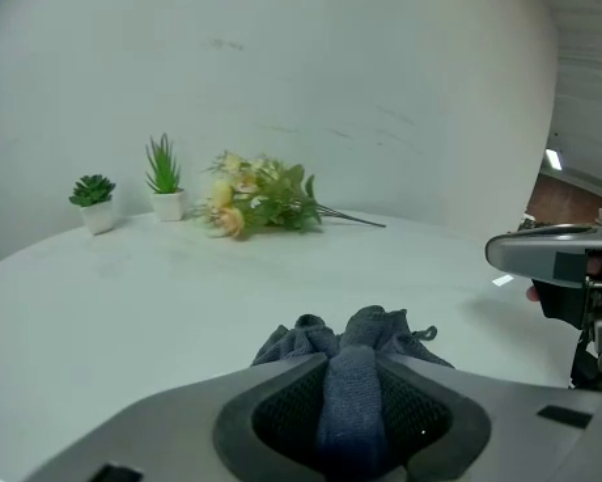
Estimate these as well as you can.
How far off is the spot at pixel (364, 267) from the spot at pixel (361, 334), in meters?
0.142 metres.
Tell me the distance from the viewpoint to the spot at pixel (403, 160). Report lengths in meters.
0.487 metres.
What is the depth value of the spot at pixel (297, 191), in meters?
0.324 metres.
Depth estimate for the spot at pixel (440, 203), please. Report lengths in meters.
0.594 metres.
